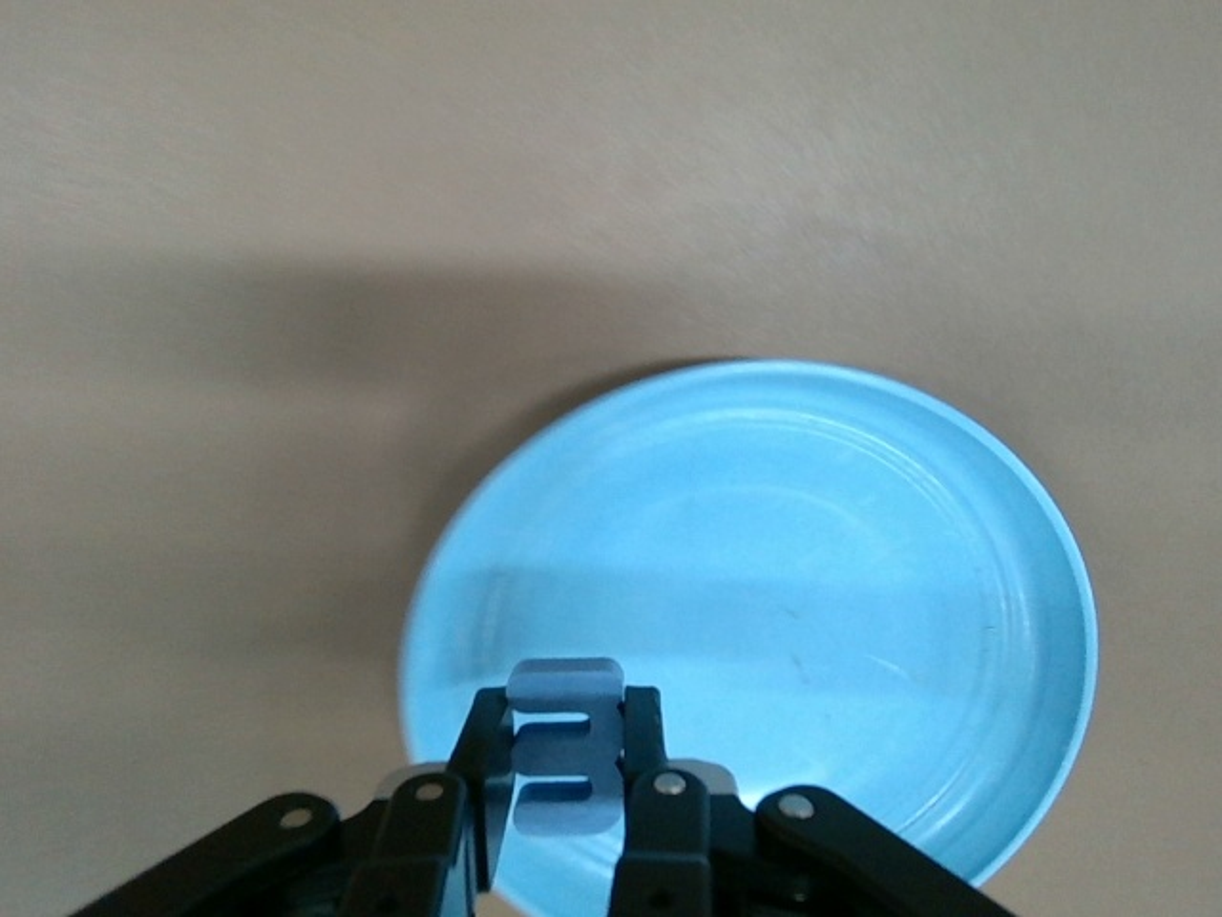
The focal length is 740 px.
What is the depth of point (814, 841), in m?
0.101
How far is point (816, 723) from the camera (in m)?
0.237
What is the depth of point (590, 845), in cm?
23.9
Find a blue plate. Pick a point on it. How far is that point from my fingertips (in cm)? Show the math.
Where the fingertips would meet: at (566, 730), depth ≈ 16.4 cm
Blue plate: at (846, 587), depth ≈ 22.5 cm
Ahead = object depth - fingertip depth = 22.5 - 16.4 = 6.1 cm
Right of the fingertips ≈ 8.2 cm
Down from the fingertips ≈ -2.1 cm
Distance = √(ahead² + right² + down²) = √(6.1² + 8.2² + (-2.1)²) = 10.4 cm
